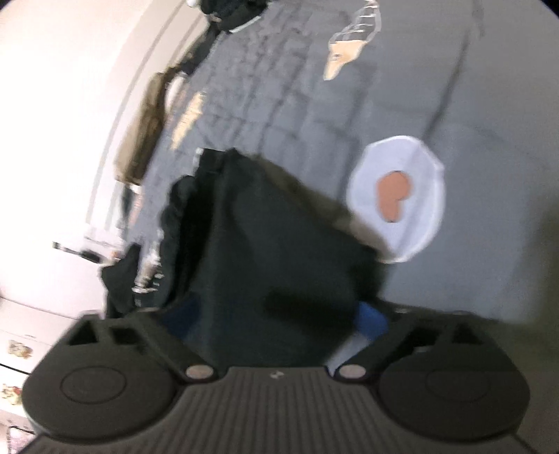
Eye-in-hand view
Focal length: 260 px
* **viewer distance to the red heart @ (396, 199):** 124 millimeters
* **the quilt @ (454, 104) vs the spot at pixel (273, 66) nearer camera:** The quilt @ (454, 104)
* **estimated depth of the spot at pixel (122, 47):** 1084 millimeters
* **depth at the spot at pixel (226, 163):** 243 millimeters
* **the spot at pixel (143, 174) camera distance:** 1251 millimeters
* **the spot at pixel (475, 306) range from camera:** 80 millimeters
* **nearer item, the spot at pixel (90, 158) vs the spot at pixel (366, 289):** The spot at pixel (366, 289)
